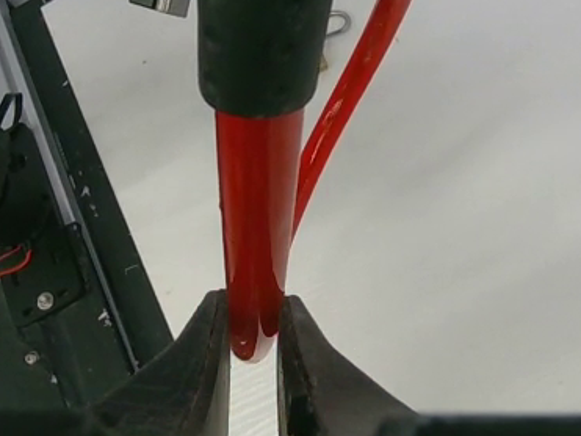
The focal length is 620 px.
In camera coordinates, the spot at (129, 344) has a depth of 505 millimeters.
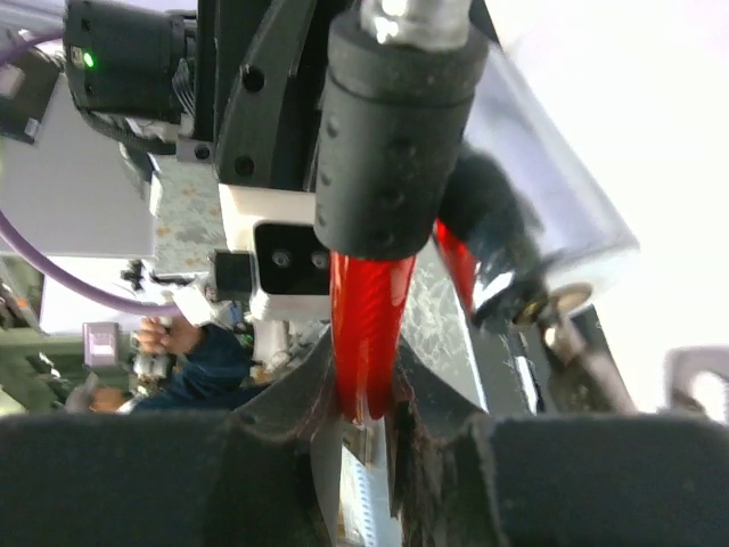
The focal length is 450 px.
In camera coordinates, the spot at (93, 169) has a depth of 2083 millimeters.
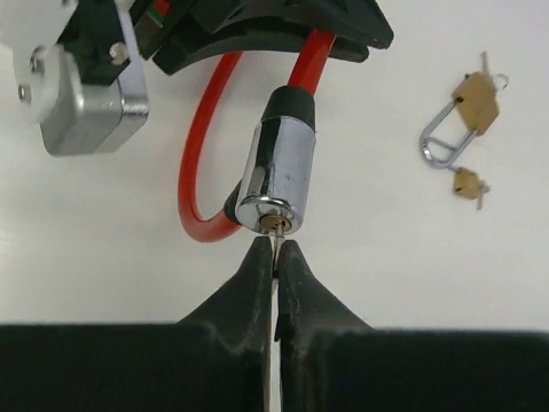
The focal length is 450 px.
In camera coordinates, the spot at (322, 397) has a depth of 35 millimeters.
